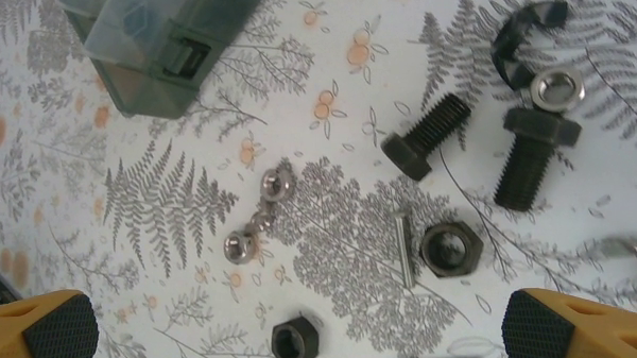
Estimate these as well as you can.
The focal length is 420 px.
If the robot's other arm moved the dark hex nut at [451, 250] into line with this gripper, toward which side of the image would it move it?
Left
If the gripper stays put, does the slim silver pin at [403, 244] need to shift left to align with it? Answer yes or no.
Yes
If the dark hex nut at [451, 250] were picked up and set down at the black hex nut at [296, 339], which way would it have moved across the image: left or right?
Left
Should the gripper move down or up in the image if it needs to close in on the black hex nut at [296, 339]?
Down
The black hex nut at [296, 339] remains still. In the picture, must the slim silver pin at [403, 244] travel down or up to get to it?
Down
